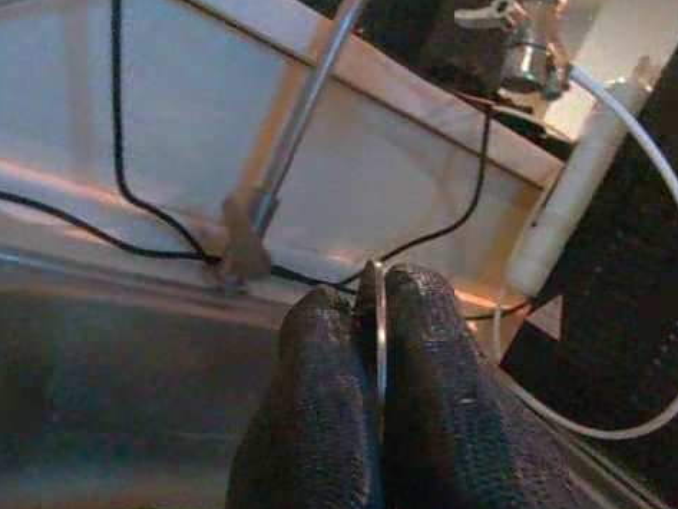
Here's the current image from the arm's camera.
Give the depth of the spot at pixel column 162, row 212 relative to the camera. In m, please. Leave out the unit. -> 0.45
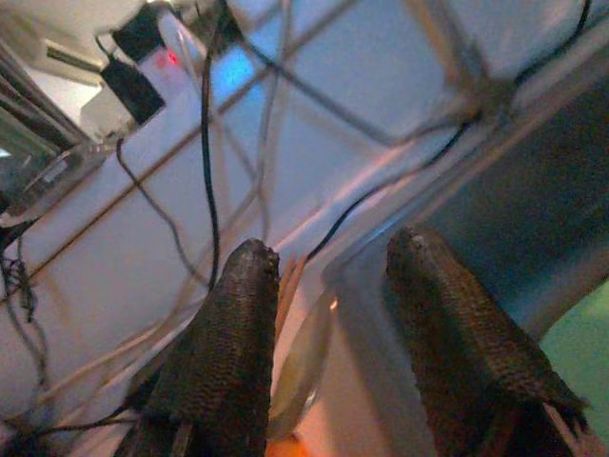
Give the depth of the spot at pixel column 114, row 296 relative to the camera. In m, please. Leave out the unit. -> 0.46
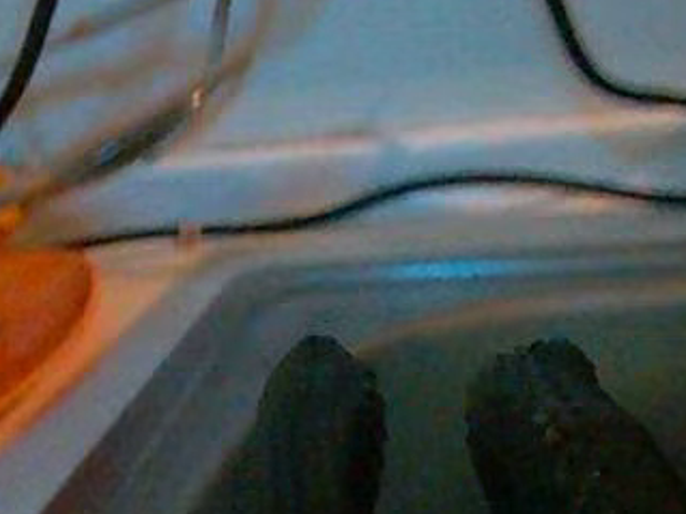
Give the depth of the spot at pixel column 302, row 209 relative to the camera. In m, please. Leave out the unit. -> 0.40
